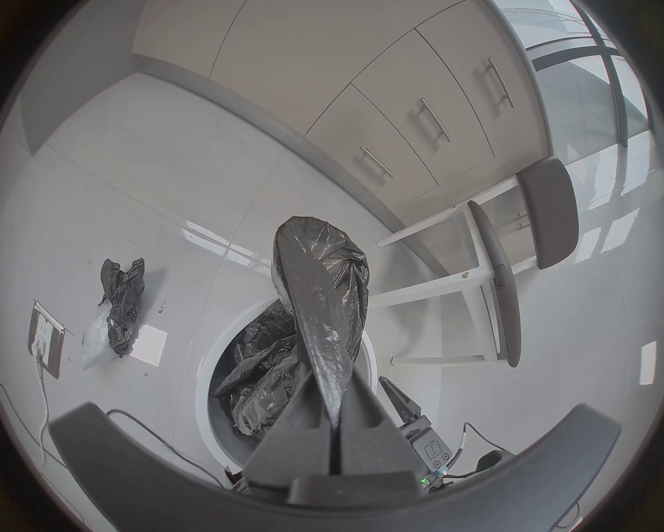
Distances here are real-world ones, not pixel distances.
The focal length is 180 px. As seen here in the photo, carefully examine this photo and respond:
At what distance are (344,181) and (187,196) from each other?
55.9 centimetres

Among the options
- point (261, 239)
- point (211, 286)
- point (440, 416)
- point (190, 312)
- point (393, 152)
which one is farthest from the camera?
point (440, 416)

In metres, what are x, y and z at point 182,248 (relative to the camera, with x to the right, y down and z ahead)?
(-0.322, -0.039, 0.316)

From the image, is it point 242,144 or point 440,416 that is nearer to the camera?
point 242,144

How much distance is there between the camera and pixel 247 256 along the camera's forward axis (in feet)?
1.35

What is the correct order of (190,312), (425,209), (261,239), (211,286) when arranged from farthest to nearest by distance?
(425,209)
(261,239)
(211,286)
(190,312)

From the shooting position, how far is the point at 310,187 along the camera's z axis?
614 mm

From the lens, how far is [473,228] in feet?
1.19

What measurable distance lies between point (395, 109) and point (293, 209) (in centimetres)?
42.1

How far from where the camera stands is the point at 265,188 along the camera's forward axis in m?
0.49

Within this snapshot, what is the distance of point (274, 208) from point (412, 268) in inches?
31.36

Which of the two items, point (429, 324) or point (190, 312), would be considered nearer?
point (190, 312)

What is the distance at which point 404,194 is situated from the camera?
63.3 centimetres

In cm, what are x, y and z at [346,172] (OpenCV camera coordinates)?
(5.3, -34.7, 61.6)

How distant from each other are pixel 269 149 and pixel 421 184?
0.56 metres

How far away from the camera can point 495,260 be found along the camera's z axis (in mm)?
245

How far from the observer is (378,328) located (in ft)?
2.11

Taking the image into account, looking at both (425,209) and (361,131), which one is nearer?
(361,131)

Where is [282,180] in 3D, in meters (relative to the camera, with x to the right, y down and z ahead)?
(-0.162, -0.278, 0.539)

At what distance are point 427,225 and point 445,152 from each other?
0.26m

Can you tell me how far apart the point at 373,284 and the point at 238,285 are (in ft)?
1.60

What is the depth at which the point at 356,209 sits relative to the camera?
75.8cm

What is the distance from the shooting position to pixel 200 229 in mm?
350
